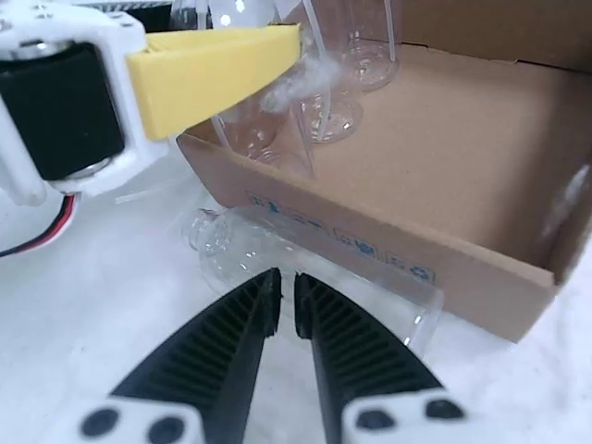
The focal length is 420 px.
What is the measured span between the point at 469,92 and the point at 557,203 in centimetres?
9.1

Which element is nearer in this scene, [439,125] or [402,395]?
[402,395]

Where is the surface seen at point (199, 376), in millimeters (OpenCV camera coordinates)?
(-23, 34, 93)

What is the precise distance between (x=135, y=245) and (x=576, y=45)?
0.274 metres

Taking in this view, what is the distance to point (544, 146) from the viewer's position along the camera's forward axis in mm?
231

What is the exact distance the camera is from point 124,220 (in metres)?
0.241

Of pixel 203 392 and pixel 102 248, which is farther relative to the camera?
pixel 102 248

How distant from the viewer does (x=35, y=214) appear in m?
0.264

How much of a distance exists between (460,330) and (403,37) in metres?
0.209

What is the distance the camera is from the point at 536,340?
174mm

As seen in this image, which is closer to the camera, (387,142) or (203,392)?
(203,392)

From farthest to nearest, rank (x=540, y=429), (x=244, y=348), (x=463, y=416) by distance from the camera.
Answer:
(x=540, y=429)
(x=244, y=348)
(x=463, y=416)

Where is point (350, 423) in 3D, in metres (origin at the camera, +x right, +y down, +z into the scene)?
(0.008, 0.037, 0.076)

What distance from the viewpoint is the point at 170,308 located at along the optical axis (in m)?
0.207

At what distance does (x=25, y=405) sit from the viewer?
193mm

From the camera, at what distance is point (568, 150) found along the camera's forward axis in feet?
0.743

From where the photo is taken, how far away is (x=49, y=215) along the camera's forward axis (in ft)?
0.852

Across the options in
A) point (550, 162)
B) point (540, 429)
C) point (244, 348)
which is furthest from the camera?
point (550, 162)

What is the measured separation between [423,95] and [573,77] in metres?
0.087

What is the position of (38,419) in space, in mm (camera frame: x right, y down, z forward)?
(-124, 92, 193)

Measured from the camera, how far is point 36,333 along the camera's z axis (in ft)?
0.697

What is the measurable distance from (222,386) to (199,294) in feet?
0.419
